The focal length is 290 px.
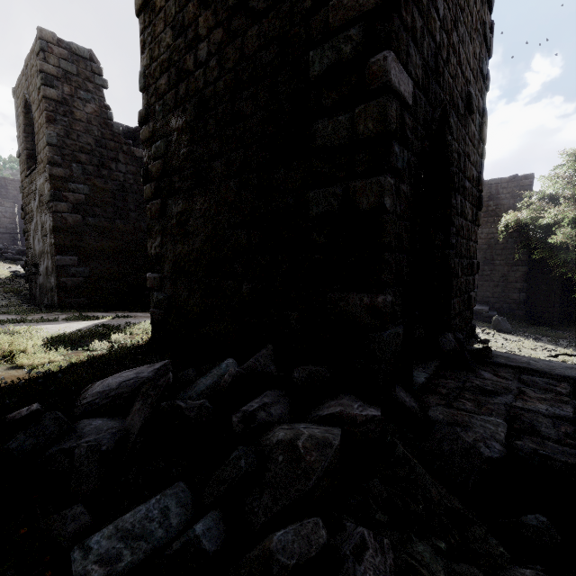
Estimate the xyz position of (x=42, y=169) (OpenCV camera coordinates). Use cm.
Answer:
(-983, -474, 1154)

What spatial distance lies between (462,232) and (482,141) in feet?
9.49

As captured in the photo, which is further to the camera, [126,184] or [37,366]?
[126,184]

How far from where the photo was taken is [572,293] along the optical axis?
23078 millimetres

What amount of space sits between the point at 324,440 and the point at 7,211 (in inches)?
1832

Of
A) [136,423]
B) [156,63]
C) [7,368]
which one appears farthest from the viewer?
[156,63]

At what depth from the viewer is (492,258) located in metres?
22.5

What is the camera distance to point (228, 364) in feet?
12.3

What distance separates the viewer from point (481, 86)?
265 inches

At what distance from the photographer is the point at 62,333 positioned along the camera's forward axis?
638 cm

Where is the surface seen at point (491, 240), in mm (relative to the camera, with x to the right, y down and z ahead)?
(15826, -3668, 22359)

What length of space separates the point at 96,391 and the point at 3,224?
143 feet

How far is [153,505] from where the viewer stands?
215cm

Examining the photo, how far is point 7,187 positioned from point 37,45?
132ft

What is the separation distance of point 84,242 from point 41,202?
2.52 m

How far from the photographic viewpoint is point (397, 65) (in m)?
3.05

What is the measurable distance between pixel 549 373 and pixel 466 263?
2802mm

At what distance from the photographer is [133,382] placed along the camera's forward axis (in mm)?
3484

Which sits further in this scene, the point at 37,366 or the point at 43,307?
the point at 43,307

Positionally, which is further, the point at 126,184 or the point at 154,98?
the point at 126,184

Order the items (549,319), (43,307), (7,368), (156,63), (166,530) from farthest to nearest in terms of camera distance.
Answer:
1. (549,319)
2. (43,307)
3. (156,63)
4. (7,368)
5. (166,530)

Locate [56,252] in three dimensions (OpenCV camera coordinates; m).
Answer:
(-9.05, -1.39, 11.25)

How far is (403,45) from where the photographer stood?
10.5 feet
